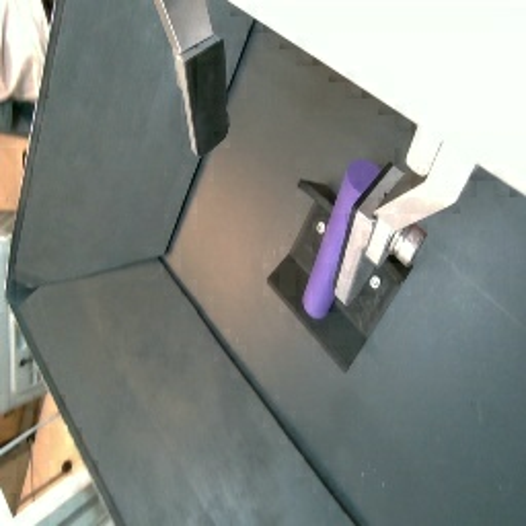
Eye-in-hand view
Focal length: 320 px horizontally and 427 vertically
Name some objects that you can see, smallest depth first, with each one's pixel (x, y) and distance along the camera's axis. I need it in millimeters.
- purple cylinder: [319, 292], 335 mm
- black plastic holder: [344, 331], 363 mm

